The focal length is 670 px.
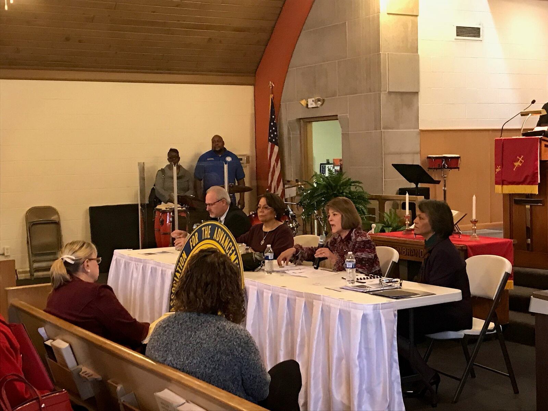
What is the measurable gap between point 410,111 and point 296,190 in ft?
6.53

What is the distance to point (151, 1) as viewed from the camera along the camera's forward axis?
334 inches

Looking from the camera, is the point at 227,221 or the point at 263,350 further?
the point at 227,221

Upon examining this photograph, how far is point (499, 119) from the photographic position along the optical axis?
29.9ft

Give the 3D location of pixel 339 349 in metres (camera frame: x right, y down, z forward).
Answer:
(0.33, 0.73, 3.38)

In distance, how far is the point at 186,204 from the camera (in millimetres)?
8734

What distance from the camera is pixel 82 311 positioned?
3.42 metres

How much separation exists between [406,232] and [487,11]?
449cm

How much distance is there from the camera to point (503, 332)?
5.30 meters

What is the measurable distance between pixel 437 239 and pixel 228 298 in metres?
1.97

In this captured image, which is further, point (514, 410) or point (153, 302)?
point (153, 302)

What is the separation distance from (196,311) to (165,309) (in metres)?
2.42

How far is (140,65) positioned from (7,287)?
18.2ft

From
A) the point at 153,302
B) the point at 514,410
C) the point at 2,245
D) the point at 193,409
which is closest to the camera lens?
the point at 193,409

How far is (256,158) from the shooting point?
10.4 meters

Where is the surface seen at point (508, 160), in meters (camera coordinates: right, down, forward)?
(2.19, -0.42, 6.24)

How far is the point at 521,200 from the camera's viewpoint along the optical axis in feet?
20.5

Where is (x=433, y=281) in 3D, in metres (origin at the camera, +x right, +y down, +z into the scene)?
(0.94, 0.45, 3.96)

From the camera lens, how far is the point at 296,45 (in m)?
9.34

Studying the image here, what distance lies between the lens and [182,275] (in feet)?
8.73

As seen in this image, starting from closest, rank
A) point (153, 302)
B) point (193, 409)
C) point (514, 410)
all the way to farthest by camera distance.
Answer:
point (193, 409) < point (514, 410) < point (153, 302)

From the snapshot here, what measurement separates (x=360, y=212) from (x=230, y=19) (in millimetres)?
3635

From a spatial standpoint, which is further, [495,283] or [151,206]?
[151,206]
